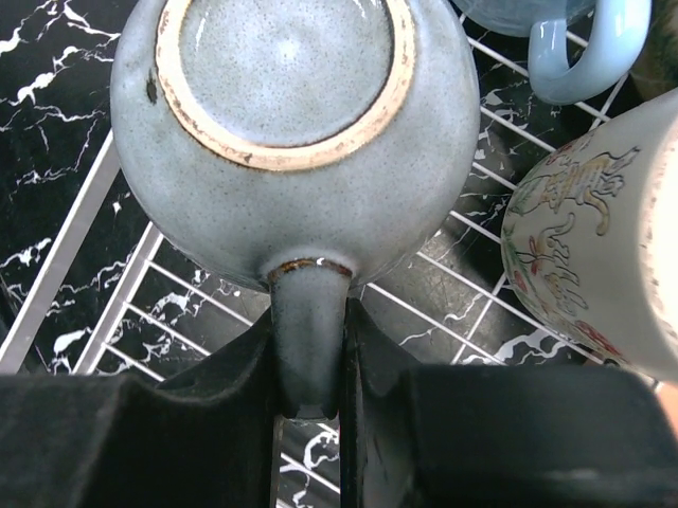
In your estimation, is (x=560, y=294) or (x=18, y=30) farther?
(x=18, y=30)

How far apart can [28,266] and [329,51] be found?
0.29 meters

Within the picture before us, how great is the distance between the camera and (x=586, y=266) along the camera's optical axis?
12.5 centimetres

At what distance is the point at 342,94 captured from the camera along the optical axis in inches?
3.24

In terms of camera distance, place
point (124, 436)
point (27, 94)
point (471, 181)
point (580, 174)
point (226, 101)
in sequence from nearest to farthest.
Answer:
point (124, 436) → point (226, 101) → point (580, 174) → point (471, 181) → point (27, 94)

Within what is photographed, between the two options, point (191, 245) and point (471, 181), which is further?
point (471, 181)

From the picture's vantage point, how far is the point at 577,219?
5.08 inches

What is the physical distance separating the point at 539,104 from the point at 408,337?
16.1cm

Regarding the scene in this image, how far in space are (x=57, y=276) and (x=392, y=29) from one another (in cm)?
16.4

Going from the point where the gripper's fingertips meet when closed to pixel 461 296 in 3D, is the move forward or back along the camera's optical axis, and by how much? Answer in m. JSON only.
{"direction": "forward", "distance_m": 0.106}

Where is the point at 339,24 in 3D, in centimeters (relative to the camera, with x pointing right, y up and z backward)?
(0.0, 4.6, -8.2)

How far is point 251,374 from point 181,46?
0.07 m

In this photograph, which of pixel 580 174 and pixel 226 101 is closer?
pixel 226 101

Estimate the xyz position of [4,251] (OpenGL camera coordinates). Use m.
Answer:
(-0.228, 0.004, -0.281)

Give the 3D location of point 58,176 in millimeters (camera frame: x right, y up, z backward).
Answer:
(-187, 54, -274)

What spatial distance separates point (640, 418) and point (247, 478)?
5.6 cm

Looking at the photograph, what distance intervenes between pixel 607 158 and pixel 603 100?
0.510 feet

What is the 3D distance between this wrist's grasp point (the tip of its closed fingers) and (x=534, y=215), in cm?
9.3

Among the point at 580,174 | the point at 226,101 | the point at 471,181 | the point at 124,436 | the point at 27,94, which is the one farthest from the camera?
the point at 27,94

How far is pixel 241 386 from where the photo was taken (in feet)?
0.23

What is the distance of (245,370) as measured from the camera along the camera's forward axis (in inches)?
3.14

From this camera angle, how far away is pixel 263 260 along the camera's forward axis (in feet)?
0.30

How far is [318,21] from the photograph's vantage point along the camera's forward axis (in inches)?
3.22

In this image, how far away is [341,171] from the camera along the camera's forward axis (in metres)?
0.08

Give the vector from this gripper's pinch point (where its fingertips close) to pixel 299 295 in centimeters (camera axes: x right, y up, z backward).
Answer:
(-0.1, 0.8, 5.7)

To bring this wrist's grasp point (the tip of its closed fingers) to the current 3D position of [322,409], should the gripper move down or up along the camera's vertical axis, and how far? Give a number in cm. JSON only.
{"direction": "down", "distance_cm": 1.9}

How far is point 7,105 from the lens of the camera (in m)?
0.28
